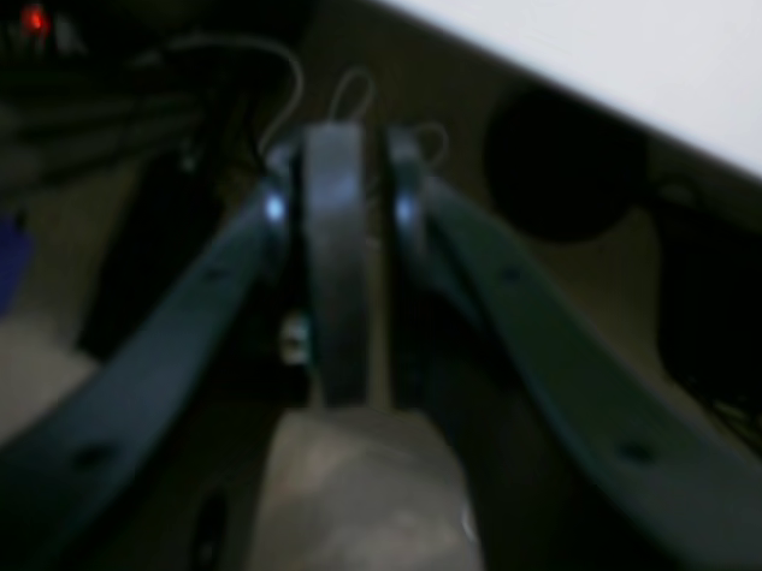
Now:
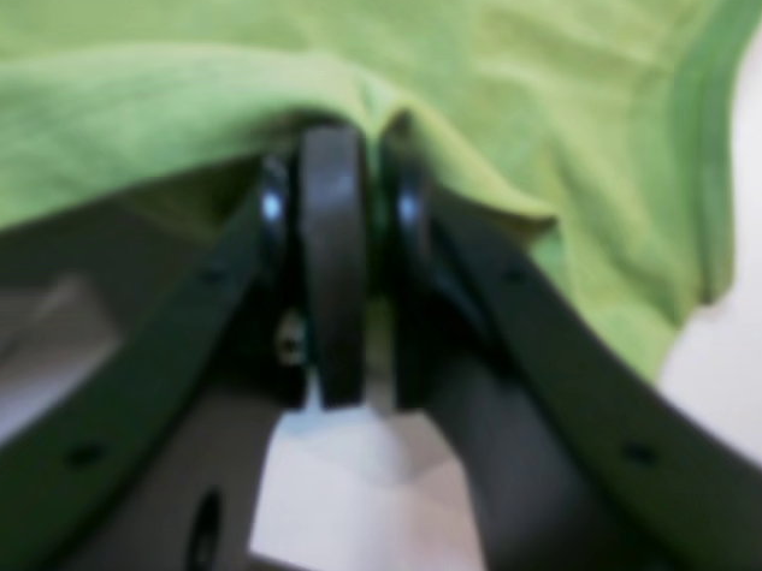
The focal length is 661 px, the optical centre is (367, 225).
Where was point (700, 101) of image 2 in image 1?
out of view
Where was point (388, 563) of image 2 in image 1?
out of view
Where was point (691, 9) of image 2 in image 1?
out of view
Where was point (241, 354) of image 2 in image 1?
on the gripper
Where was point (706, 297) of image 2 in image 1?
out of view
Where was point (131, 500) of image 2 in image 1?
on the gripper
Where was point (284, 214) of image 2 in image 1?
on the gripper
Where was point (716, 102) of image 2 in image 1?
out of view
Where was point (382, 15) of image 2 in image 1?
out of view
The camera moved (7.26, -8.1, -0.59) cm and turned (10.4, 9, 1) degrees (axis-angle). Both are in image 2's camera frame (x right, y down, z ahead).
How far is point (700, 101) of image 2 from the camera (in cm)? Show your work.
Match in image 1: out of view, so can't triangulate
Depth by eye ~ 16.8 cm
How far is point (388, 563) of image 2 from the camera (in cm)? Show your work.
Match in image 1: out of view, so can't triangulate
Depth by eye ~ 17.9 cm
